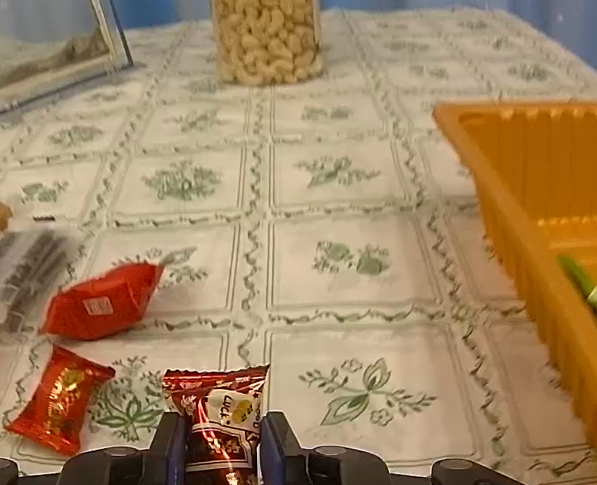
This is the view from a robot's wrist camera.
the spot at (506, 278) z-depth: 28 cm
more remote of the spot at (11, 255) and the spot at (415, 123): the spot at (415, 123)
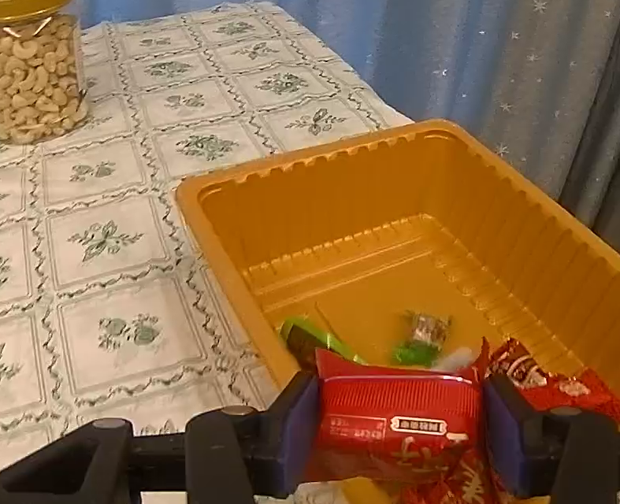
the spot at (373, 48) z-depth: 101 cm
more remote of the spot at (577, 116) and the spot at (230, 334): the spot at (577, 116)
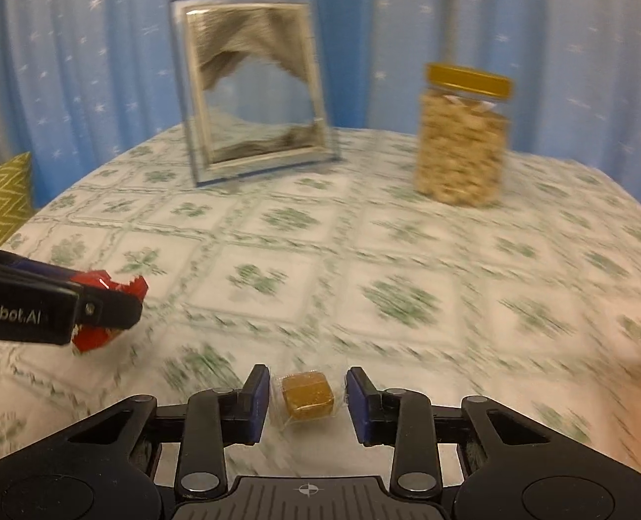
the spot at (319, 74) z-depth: 39 cm
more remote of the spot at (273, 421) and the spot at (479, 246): the spot at (479, 246)
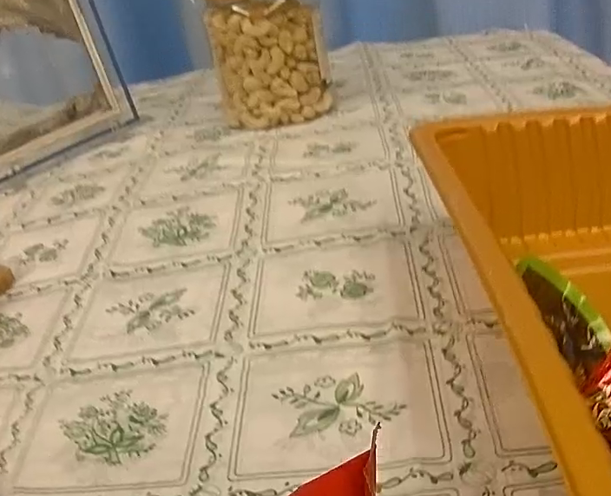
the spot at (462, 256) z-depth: 34 cm
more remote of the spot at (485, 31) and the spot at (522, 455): the spot at (485, 31)
